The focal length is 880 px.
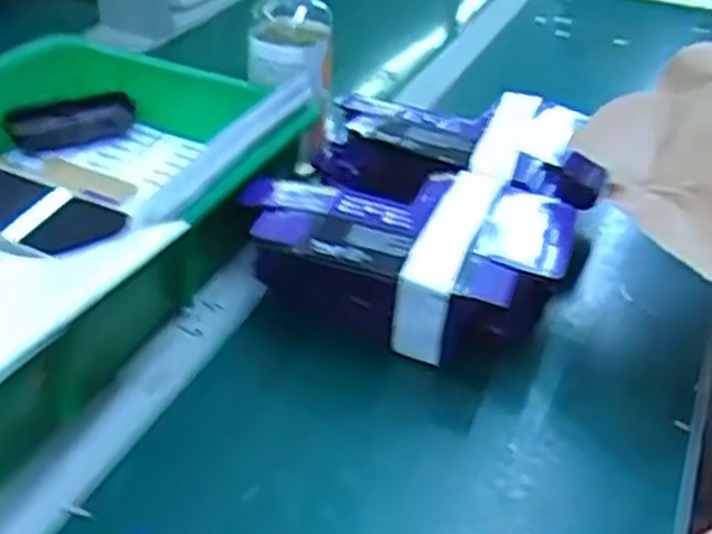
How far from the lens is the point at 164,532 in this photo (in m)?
0.454

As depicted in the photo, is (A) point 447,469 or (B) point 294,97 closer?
(A) point 447,469

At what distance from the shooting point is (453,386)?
0.554m

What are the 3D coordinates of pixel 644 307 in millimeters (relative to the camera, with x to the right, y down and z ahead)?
(213, 30, 663)

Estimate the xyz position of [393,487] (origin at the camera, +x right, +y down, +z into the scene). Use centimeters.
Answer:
(2.1, 12.3, 49.3)

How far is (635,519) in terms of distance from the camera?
500mm

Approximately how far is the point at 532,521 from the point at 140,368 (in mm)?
253

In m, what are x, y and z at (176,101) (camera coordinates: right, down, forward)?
(-0.160, -0.148, 0.777)

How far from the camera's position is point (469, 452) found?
51.3 centimetres

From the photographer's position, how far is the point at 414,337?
561 millimetres

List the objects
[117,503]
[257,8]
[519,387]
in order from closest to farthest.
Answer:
[117,503] < [519,387] < [257,8]

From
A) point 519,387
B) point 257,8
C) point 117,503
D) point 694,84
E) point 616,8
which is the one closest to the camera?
point 117,503

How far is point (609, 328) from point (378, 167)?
212mm

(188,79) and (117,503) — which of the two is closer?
(117,503)

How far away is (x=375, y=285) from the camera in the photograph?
571mm

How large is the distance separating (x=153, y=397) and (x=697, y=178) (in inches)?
14.43

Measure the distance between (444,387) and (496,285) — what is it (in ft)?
0.236

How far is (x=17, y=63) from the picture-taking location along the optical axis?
0.734 m

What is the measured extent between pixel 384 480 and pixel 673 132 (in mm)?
312

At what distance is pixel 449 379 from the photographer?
55.9 centimetres

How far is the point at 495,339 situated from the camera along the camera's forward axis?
1.905 feet

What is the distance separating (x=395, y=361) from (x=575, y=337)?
149 millimetres
